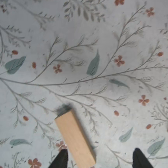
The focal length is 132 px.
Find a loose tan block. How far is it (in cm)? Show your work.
Location: (75, 139)
Opposite edges: (66, 145), (85, 136)
Span in the image = sqrt((85 - 66)^2 + (145 - 136)^2) = 21 px
Physical span ≈ 2.7 cm
Distance from the camera = focal length * physical span / span in the image = 132 * 2.7 / 21 = 17.0 cm
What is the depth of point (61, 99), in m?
0.183
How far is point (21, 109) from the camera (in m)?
0.183
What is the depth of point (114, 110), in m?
0.184
